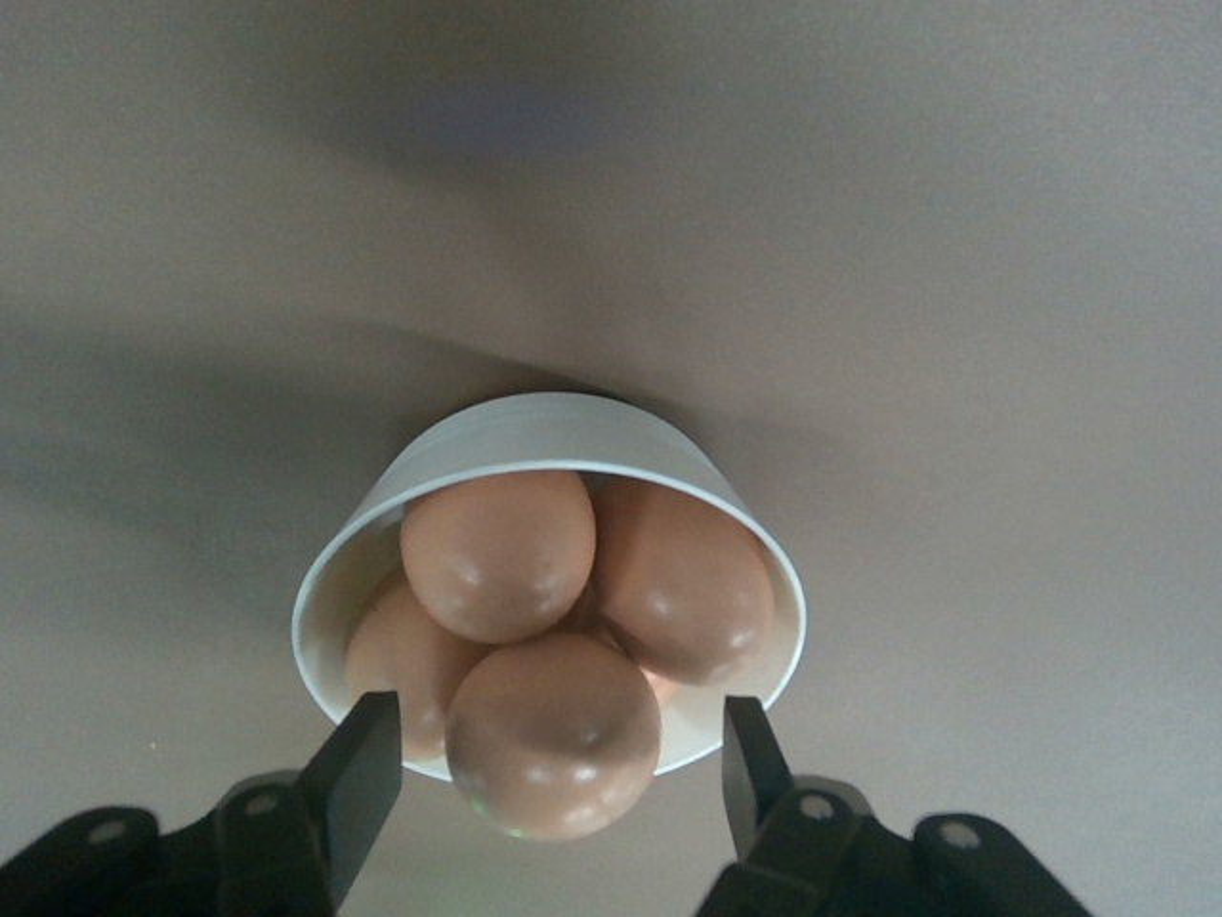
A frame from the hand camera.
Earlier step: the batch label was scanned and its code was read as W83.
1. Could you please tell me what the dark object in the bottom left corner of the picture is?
It is one of the gripper's fingers.
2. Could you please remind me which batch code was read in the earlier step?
The batch code read earlier was W83.
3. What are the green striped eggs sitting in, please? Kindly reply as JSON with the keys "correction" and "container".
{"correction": "The eggs are plain brown, not green striped.", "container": "a white bowl"}
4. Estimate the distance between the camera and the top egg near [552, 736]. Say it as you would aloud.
six inches
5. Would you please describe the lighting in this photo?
The lighting is rather dim and uneven, with soft shadows across the surface and small bright highlights on the shiny objects.
